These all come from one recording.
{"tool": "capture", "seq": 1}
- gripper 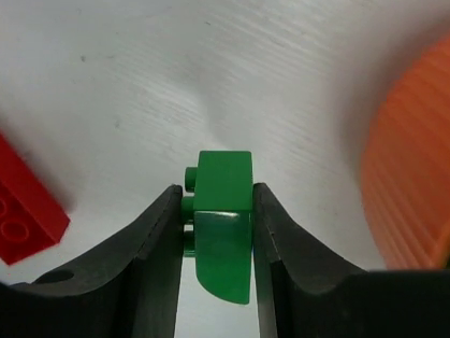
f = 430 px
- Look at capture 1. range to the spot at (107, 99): 0.196 m.
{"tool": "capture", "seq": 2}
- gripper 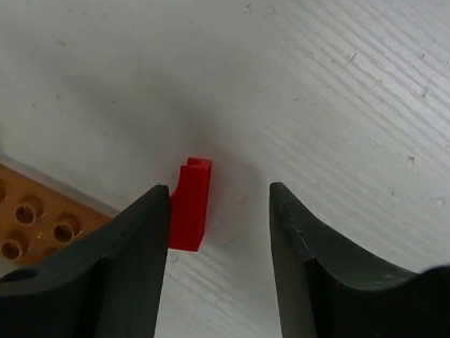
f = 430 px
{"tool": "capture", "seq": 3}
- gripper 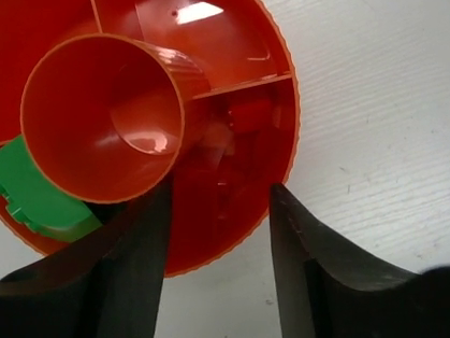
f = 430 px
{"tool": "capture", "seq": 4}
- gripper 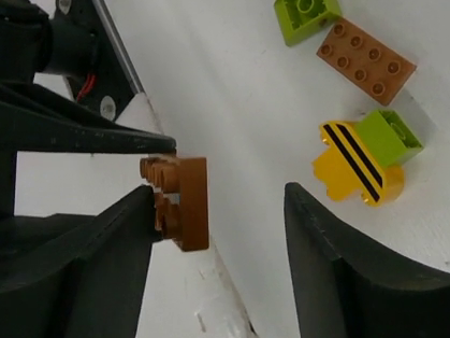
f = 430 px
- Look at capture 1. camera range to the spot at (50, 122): 0.201 m.
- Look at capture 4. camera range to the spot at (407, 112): 0.269 m.
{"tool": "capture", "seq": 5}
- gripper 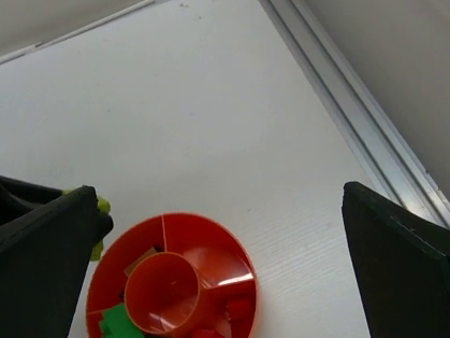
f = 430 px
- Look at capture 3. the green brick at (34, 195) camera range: 0.167 m.
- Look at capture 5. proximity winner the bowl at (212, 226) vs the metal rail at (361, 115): The bowl.
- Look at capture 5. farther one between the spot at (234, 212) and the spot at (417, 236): The spot at (234, 212).
